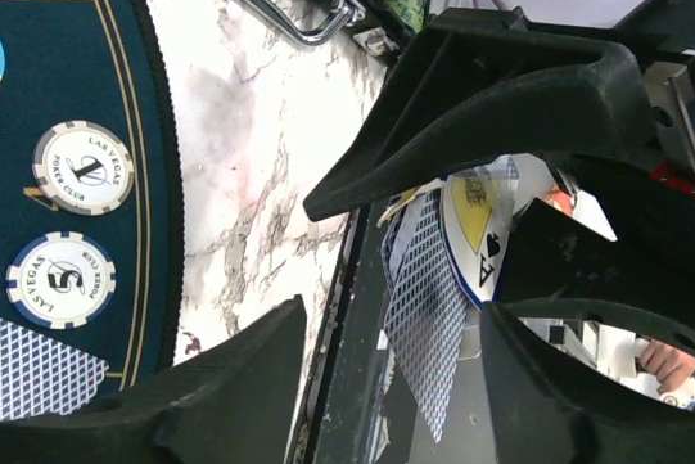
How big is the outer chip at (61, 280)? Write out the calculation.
True span ≈ 3.9 cm
Opposite edges: (26, 245), (96, 315)
Span in pixels = √((96 - 26)² + (315 - 245)²) = 99 px
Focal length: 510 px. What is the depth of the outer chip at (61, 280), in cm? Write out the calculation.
Distance = focal length × true span / span in pixels = 510 × 3.9 / 99 = 20.1 cm
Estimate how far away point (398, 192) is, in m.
0.156
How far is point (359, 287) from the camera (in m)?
0.396
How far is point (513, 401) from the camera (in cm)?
9.9
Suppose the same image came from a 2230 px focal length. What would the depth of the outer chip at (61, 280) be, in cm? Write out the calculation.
Distance = focal length × true span / span in pixels = 2230 × 3.9 / 99 = 87.8 cm
